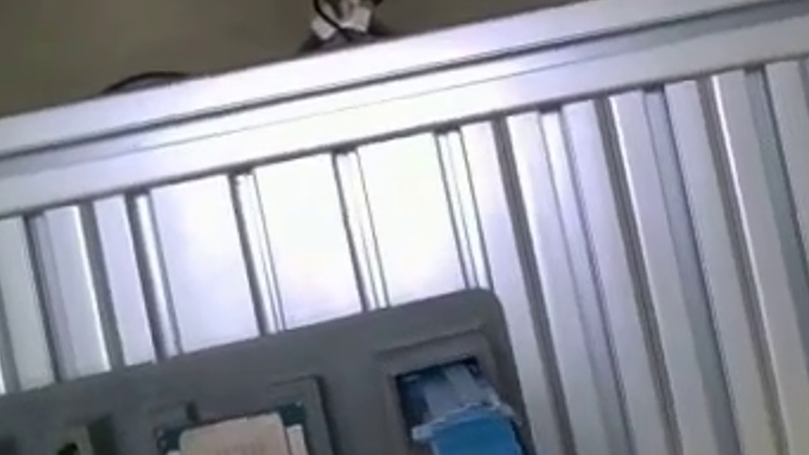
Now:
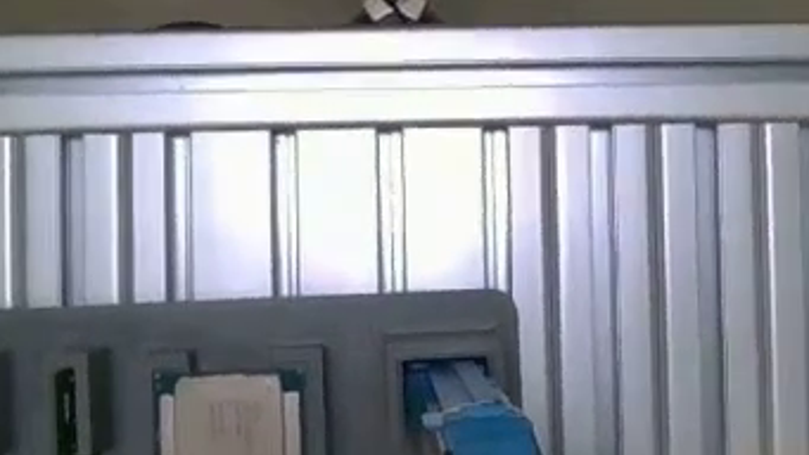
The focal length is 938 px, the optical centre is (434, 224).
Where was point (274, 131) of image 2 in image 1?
[231, 173]
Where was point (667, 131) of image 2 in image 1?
[616, 102]
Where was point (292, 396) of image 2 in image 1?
[296, 430]
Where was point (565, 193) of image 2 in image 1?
[528, 181]
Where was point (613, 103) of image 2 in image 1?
[557, 84]
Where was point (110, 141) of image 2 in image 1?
[72, 212]
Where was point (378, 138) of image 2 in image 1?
[335, 161]
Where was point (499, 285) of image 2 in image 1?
[480, 283]
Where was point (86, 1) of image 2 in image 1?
[40, 71]
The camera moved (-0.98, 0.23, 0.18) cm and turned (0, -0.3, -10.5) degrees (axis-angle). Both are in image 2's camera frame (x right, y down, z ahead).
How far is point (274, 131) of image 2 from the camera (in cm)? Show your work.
Match in image 1: (231, 173)
Lens distortion: small
Corrected for the turn = (231, 173) rotated by (0, 0.3, 10.5) degrees = (249, 137)
Disparity in x = 249 - 274 = -25 px
Pixels from centre = 249 - 434 = -185 px
Depth = (focal length × move right - pixels from centre × move ahead) / disparity = (938 × (-0.98) - (-185) × 0.18) / (-25) = (-919.24 - (-33.3)) / (-25) = -885.94 / (-25) = 35.4 cm
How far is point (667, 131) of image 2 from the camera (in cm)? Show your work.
Match in image 1: (616, 102)
Lens distortion: small
Corrected for the turn = (616, 102) rotated by (0, 0.3, 10.5) degrees = (640, 138)
Disparity in x = 640 - 667 = -27 px
Pixels from centre = 640 - 434 = 206 px
Depth = (focal length × move right - pixels from centre × move ahead) / disparity = (938 × (-0.98) - 206 × 0.18) / (-27) = (-919.24 - 37.08) / (-27) = -956.32 / (-27) = 35.4 cm
